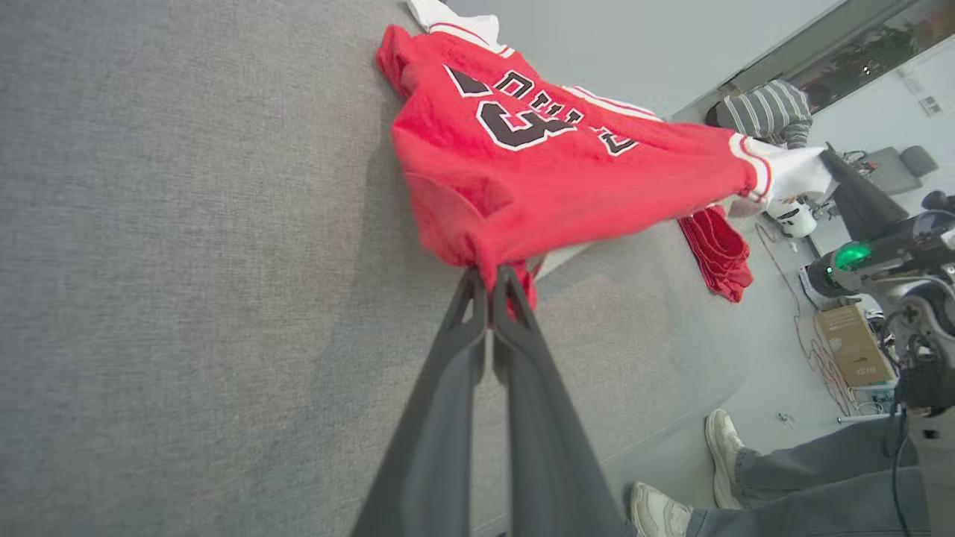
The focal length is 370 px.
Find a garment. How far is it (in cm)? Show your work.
Location: (767, 112)
Edge pixels: (728, 97), (812, 122)
Size in the image = √((812 − 728)² + (122 − 97)²) = 88 px
Actual size ≈ 52.3 cm
Distance = focal length × actual size ÷ size in the image = 370 × 52.3 ÷ 88 = 219.9 cm
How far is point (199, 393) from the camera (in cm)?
14.8
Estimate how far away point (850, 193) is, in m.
0.272
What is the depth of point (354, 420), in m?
0.182
